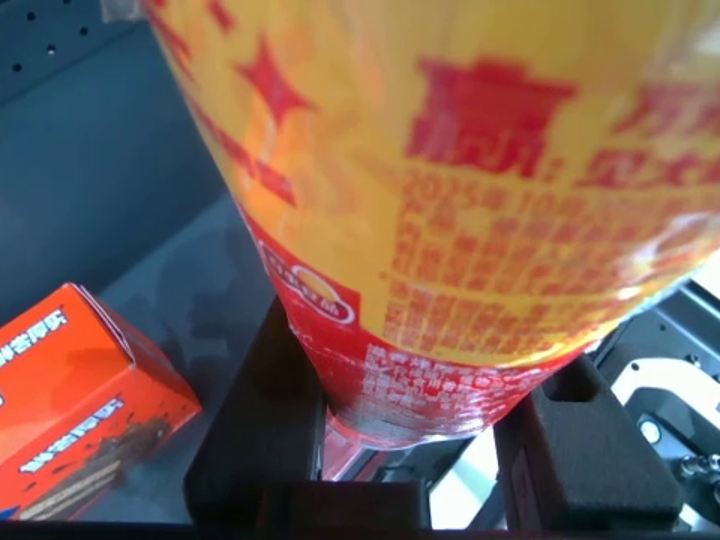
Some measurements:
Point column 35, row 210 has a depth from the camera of 29 centimetres.
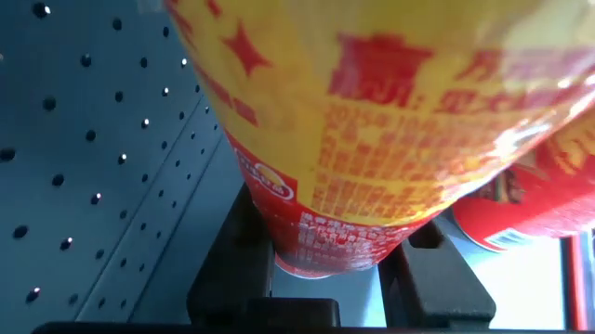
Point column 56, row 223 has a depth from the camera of 14 centimetres.
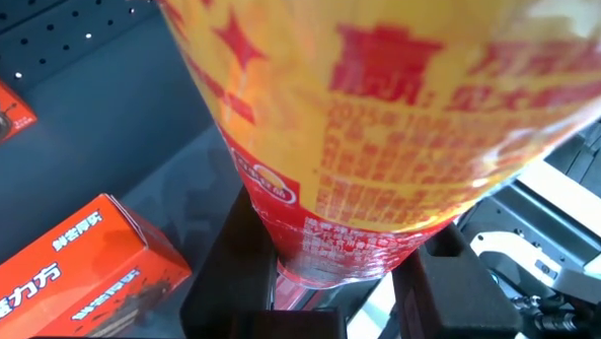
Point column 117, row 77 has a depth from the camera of 32 centimetres.
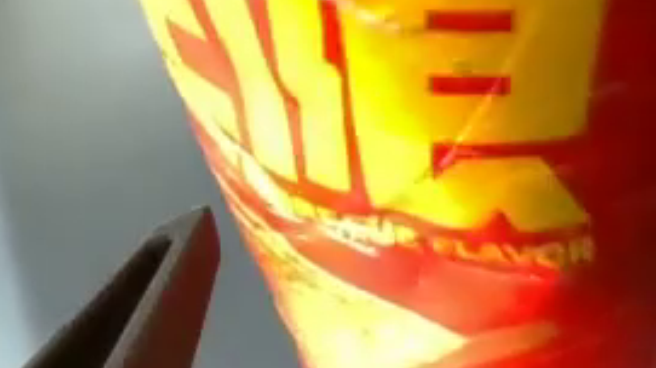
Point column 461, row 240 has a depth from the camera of 6 centimetres.
